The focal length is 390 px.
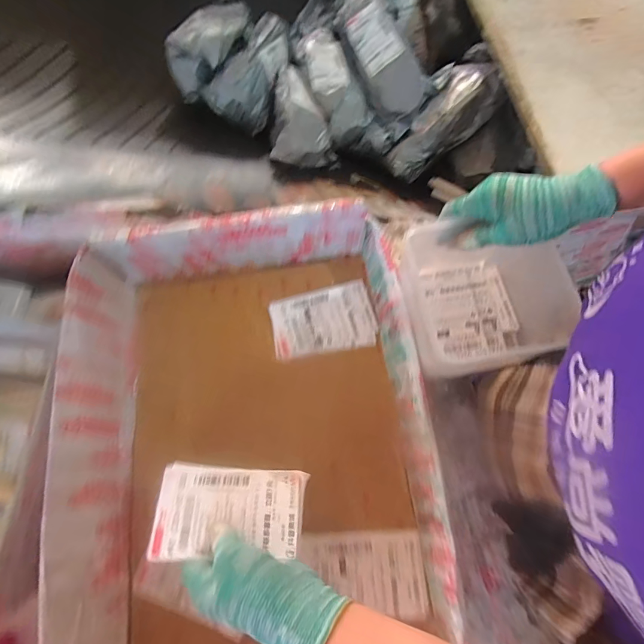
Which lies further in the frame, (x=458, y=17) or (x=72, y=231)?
(x=458, y=17)

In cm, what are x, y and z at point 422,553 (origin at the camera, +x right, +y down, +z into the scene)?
(11.0, 25.2, 42.0)

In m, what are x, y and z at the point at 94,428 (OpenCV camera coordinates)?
(-0.250, 0.117, 0.424)

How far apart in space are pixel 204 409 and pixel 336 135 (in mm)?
592

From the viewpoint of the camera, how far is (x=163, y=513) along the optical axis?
355 millimetres

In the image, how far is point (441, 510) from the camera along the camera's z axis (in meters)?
0.383

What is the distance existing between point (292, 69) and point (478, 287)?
632 mm

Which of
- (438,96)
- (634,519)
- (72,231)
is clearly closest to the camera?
(634,519)

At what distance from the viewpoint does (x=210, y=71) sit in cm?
73.3

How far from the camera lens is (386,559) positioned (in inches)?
16.75

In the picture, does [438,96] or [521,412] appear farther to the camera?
[438,96]

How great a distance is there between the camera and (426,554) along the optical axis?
41.7 cm

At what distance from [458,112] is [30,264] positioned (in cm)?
79.8

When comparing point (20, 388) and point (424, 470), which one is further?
point (20, 388)

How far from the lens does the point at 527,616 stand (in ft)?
1.396

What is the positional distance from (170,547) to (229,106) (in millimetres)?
744

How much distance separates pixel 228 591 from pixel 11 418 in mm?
328

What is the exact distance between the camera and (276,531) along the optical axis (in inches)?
14.18

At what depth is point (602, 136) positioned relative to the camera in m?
0.621

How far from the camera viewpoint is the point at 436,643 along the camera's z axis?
266 mm

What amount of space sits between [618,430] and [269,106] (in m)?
0.785

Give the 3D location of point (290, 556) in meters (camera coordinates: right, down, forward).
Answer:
(-0.028, 0.212, 0.349)

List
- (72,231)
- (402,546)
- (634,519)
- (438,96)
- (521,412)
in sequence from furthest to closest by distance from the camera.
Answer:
(438,96), (72,231), (402,546), (521,412), (634,519)
